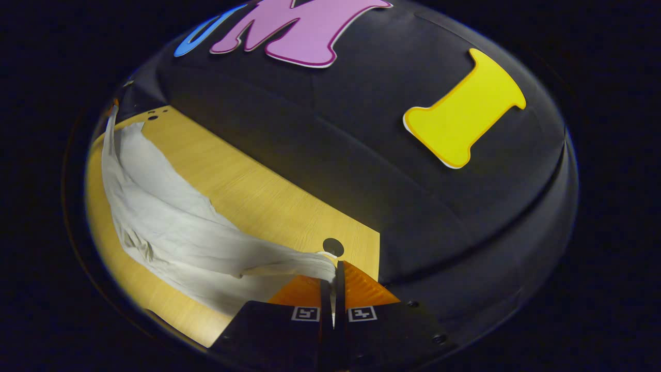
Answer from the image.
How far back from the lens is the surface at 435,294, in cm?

The surface at 435,294 sits about 33 cm away.

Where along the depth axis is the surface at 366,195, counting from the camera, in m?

The surface at 366,195 sits about 0.37 m away.

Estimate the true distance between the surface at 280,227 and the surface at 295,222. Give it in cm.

Just about 4 cm.

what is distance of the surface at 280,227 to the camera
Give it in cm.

About 33 cm from the camera.

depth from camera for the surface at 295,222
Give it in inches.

Somewhere near 14 in.

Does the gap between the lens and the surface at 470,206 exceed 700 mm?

No.

